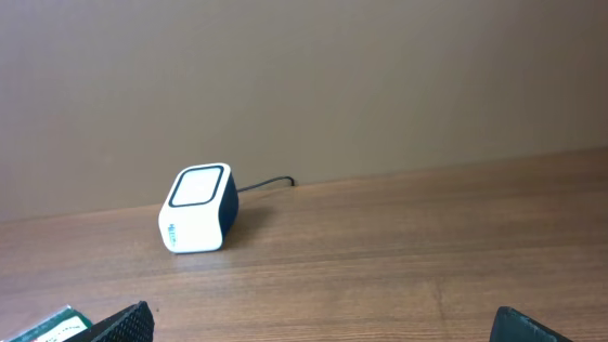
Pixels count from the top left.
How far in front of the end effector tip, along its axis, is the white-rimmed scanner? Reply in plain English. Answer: 13.7 inches more.
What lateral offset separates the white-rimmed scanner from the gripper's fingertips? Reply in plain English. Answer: Just about 6.7 inches to the left.
